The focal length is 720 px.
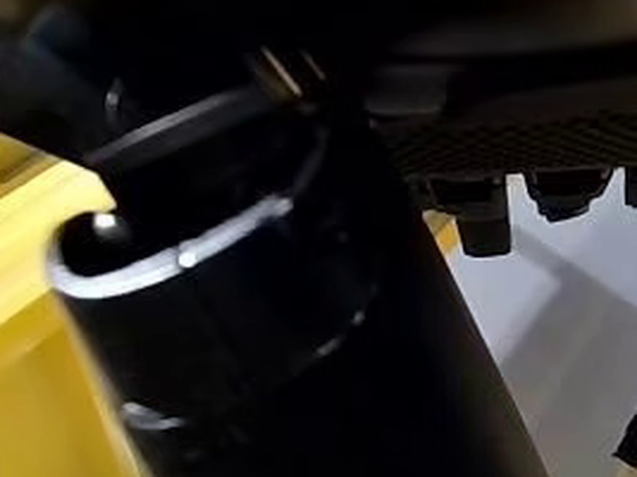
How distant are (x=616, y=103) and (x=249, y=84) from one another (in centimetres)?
2.9

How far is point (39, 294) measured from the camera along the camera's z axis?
0.339 m

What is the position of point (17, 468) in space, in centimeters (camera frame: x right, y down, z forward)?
(-16.7, 13.2, 43.8)

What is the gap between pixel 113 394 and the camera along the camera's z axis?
56mm

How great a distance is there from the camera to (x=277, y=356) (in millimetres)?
51

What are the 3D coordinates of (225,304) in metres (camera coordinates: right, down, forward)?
(-0.006, 0.004, 0.051)

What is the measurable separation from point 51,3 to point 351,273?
2.7 centimetres

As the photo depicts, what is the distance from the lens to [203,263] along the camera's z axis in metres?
0.050

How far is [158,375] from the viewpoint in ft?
0.173

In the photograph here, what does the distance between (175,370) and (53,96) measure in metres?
0.021

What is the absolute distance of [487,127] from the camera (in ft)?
0.205

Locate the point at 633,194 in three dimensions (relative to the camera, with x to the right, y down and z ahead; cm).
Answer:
(4.1, -0.6, 9.0)

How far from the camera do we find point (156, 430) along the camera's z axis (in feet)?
0.177

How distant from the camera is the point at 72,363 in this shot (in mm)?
432

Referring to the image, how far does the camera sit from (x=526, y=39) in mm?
52
